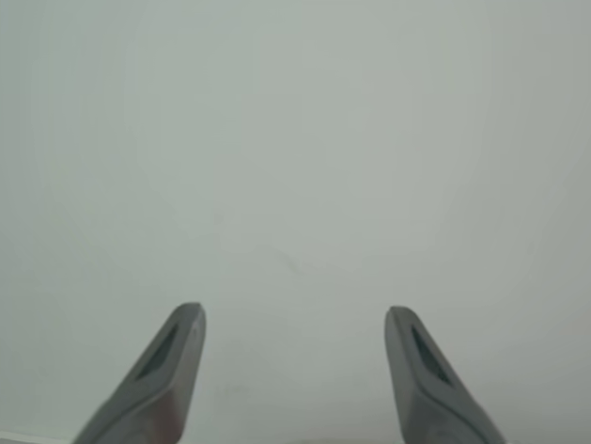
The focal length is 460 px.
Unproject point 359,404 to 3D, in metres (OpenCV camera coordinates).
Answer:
(0.095, 0.273, 0.655)

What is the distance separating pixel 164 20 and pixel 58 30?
13.0 centimetres

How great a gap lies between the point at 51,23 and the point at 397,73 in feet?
1.339

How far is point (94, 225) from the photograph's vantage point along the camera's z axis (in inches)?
24.72

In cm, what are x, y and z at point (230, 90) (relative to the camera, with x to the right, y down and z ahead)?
(-7.6, -15.3, 57.0)

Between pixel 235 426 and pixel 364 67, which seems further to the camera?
pixel 235 426

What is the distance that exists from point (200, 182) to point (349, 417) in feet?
1.324

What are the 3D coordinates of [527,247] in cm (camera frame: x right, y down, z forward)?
(29.2, 3.2, 57.3)

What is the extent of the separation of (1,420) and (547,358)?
862 mm

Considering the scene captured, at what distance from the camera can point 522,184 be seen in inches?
21.94

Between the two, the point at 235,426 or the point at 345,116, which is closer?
the point at 345,116

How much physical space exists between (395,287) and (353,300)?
0.058 meters

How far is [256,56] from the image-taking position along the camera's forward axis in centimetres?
55.7

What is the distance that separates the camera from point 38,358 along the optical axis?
2.264 feet

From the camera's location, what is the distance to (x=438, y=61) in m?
0.538

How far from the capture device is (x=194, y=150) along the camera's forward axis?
59.1 cm

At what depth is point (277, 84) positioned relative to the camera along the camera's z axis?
22.12 inches

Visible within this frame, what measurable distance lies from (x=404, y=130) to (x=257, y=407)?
1.467 feet

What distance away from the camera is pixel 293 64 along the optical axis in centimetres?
55.5

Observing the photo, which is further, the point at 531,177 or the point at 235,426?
the point at 235,426

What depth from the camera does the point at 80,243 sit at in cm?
63.6
